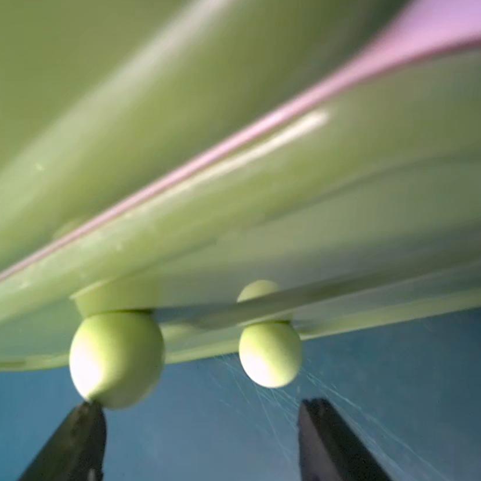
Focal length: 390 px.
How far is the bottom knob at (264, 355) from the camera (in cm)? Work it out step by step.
Actual span: about 2.1 cm
Opposite edges: (240, 359), (302, 351)
Span in the image = sqrt((302 - 240)^2 + (359 - 351)^2) = 63 px
Distance from the camera = focal length * actual span / span in the image = 390 * 2.1 / 63 = 13.0 cm
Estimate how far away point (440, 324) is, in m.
0.15
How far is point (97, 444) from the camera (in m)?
0.09
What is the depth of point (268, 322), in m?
0.13
